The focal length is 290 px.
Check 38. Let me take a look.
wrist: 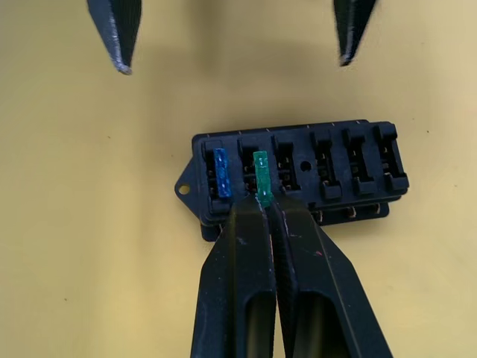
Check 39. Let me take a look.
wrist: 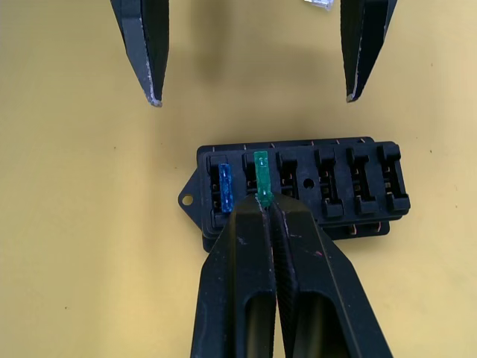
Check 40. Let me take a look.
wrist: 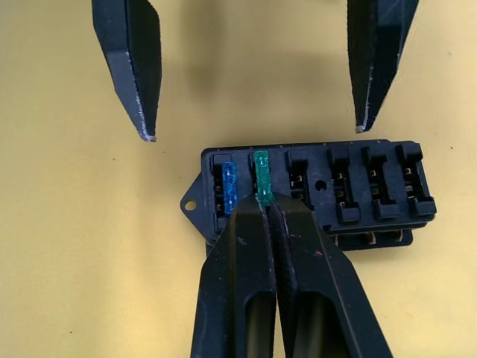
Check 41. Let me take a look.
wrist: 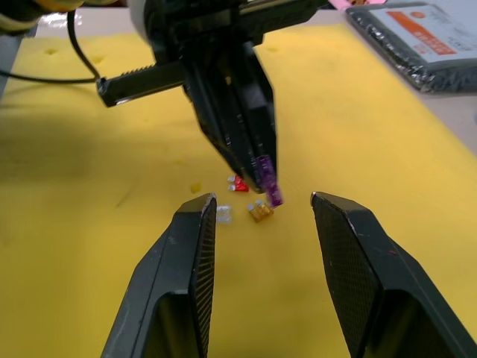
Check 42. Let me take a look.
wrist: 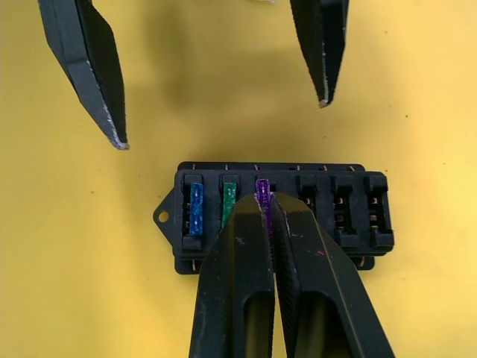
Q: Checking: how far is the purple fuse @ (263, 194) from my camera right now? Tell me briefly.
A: Depth: 4.0 inches.
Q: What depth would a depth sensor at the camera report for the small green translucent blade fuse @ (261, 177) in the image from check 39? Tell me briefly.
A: That's 4.2 inches.
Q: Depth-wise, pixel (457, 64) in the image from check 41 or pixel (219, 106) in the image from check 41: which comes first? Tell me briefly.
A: Pixel (219, 106) in the image from check 41, I think.
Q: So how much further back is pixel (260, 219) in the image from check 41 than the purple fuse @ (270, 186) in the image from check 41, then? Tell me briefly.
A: Approximately 5.4 inches.
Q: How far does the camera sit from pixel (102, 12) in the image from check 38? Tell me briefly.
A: Approximately 3.5 inches.
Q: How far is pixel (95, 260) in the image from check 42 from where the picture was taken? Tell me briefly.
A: Looks like 5.1 inches.
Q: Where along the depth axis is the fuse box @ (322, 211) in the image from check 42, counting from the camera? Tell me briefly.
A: The camera is 5.0 inches from the fuse box @ (322, 211) in the image from check 42.
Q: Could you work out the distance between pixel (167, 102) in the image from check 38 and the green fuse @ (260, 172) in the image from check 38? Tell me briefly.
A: approx 2.6 inches
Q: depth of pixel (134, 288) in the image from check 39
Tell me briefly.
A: Estimated at 5.1 inches.
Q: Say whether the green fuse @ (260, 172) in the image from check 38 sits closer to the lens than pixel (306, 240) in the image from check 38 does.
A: No.
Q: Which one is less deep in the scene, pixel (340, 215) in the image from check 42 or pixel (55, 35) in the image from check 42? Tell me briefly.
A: The closer one is pixel (55, 35) in the image from check 42.
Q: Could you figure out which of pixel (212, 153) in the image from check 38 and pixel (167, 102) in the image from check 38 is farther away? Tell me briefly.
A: That's pixel (167, 102) in the image from check 38.
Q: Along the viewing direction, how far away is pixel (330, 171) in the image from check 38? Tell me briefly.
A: Estimated at 5.1 inches.
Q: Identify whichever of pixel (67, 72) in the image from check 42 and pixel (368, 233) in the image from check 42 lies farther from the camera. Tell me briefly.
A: Probably pixel (368, 233) in the image from check 42.
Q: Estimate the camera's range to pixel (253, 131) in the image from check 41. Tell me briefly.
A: Close to 4.4 inches.
